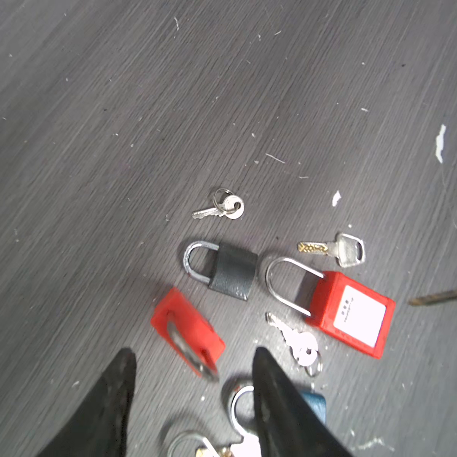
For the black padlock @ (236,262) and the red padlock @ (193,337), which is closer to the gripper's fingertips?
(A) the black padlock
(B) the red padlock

(B) the red padlock

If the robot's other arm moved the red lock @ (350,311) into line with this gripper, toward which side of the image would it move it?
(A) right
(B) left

(B) left

